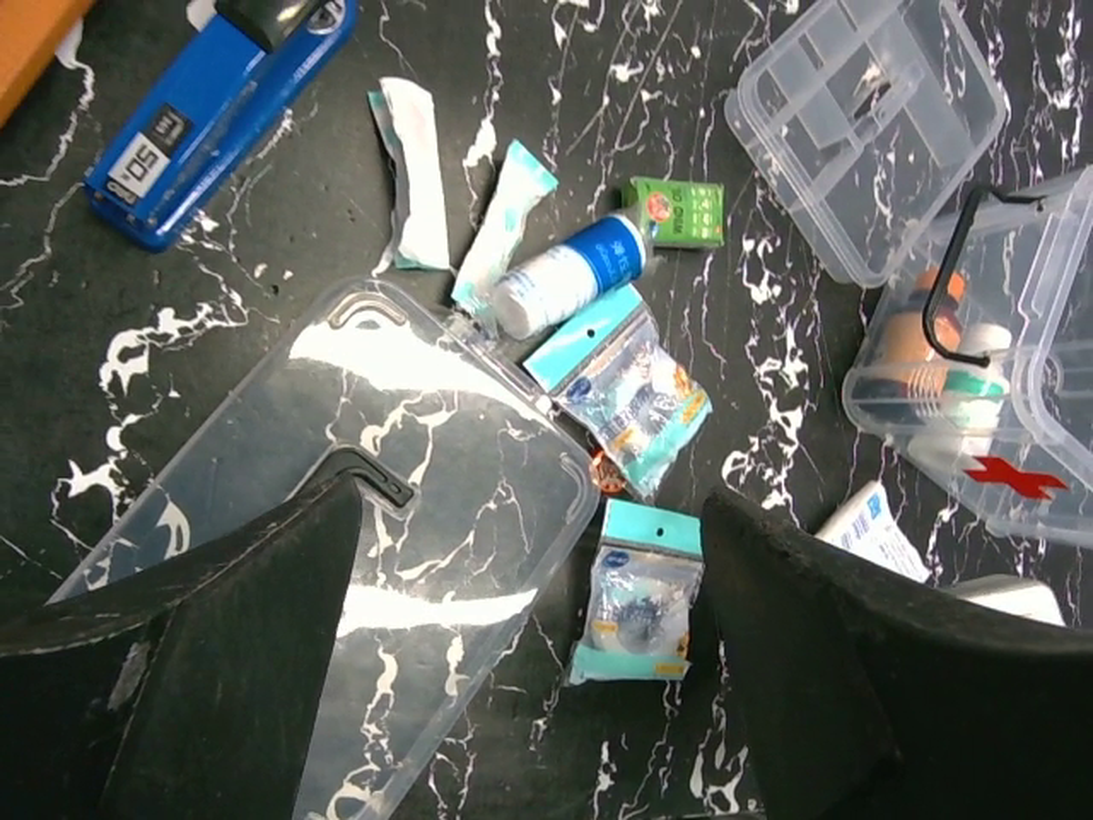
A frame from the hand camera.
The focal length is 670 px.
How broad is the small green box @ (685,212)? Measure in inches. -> Close to 1.4 inches.
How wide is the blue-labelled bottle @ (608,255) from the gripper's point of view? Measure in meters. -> 0.031 meters or so.
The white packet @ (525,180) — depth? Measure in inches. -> 13.2 inches.
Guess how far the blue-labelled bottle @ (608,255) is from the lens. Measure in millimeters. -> It's 327 millimeters away.
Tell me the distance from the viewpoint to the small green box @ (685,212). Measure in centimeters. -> I'd say 36.1 centimeters.
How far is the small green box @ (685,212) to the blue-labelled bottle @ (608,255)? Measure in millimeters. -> Just about 65 millimeters.
